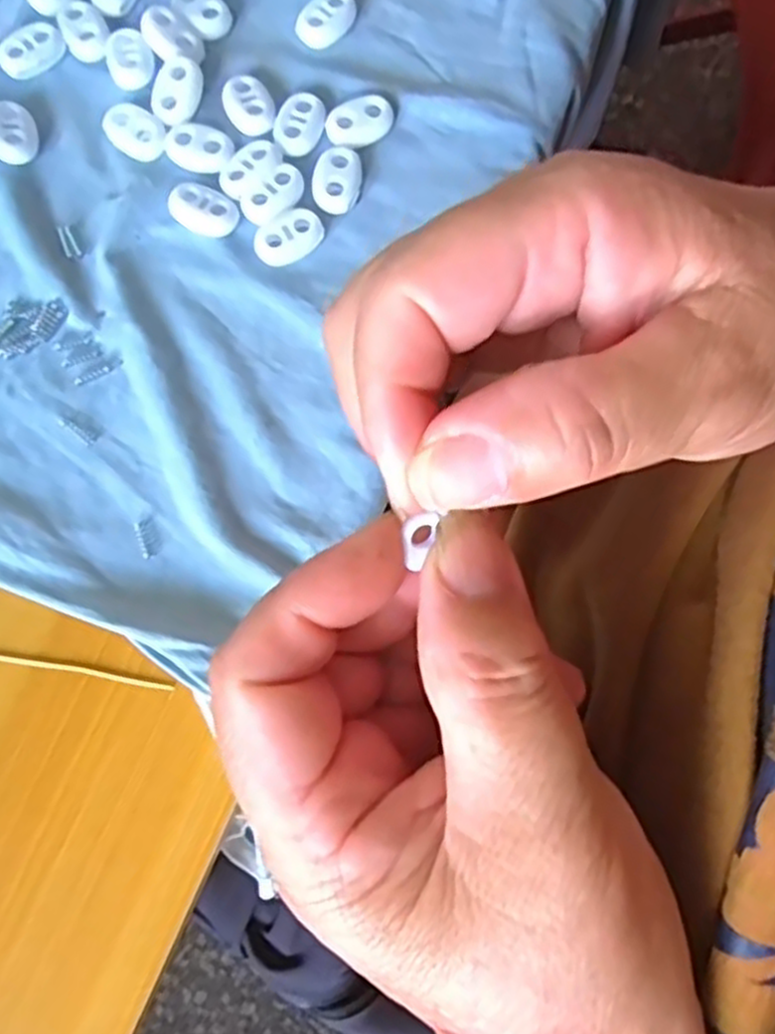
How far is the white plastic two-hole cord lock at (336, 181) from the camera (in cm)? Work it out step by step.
Edges: (336, 146), (336, 215)
Actual size ≈ 2.2 cm
Size in the image = 215 - 146 = 69 px
Focal length ≈ 780 px
Depth = focal length × actual size / size in the image = 780 × 2.2 / 69 = 24.9 cm
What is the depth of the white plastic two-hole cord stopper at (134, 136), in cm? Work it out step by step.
Edges: (106, 112), (163, 152)
Actual size ≈ 2.3 cm
Size in the image = √((163 - 106)² + (152 - 112)²) = 70 px
Depth = focal length × actual size / size in the image = 780 × 2.3 / 70 = 25.6 cm
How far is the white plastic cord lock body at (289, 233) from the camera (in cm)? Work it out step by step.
Edges: (258, 257), (319, 218)
Actual size ≈ 2.3 cm
Size in the image = √((319 - 258)² + (257 - 218)²) = 72 px
Depth = focal length × actual size / size in the image = 780 × 2.3 / 72 = 24.9 cm
